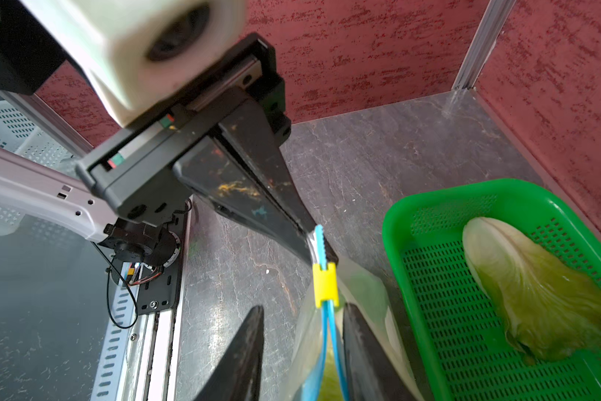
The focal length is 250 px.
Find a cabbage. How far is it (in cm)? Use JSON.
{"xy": [558, 314], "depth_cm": 28.7}
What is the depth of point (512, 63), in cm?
54.6
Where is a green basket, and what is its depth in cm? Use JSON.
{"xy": [477, 371], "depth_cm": 33.9}
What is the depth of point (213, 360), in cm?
38.4
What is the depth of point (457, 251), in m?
0.42
